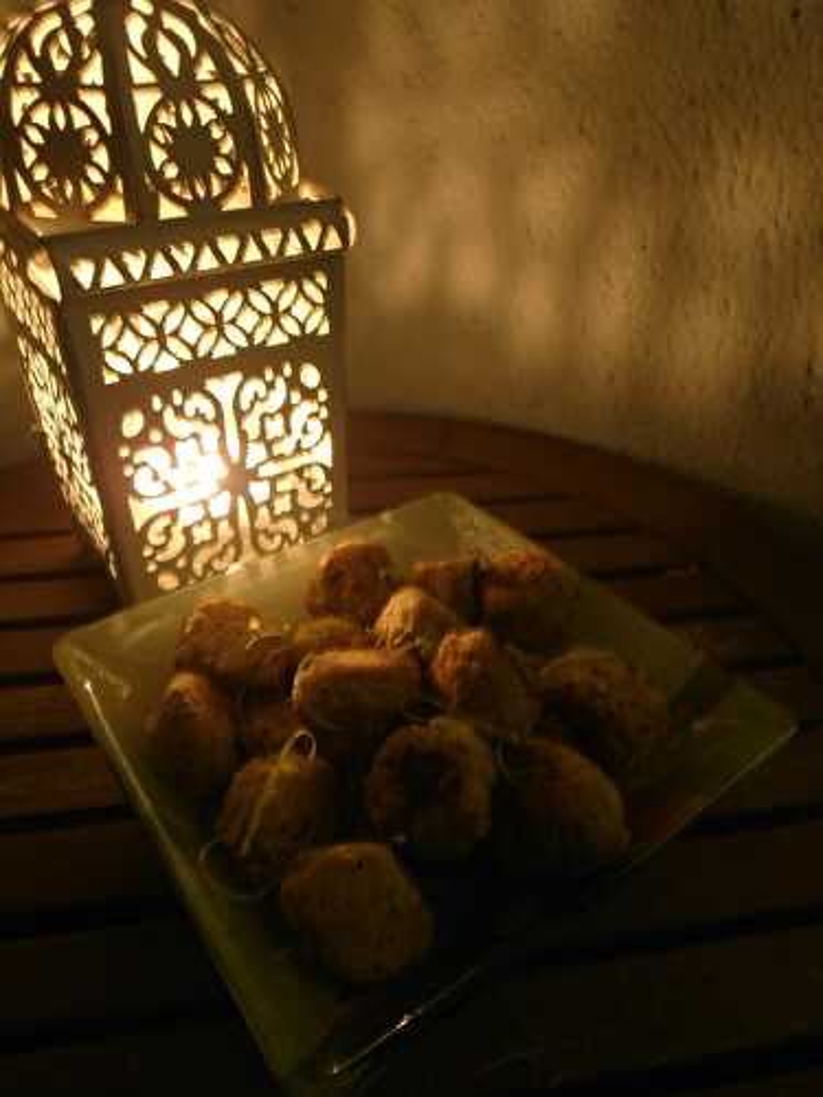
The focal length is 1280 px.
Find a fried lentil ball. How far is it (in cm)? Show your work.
Location: (356, 911)
Opposite edges: (295, 863), (420, 959)
Size in pixels = sqrt((420 - 295)^2 + (959 - 863)^2) = 158 px
Actual size: about 4.4 cm
Depth = focal length * actual size / size in pixels = 1280 * 4.4 / 158 = 35.6 cm
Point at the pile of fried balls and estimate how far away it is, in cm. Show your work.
Location: (402, 742)
Opposite edges: (165, 773), (661, 703)
Size in pixels = sqrt((661 - 165)^2 + (773 - 703)^2) = 501 px
Actual size: about 16.0 cm
Depth = focal length * actual size / size in pixels = 1280 * 16.0 / 501 = 40.9 cm
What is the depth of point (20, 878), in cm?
42.3
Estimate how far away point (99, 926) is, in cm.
41.0
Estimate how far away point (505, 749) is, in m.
0.408
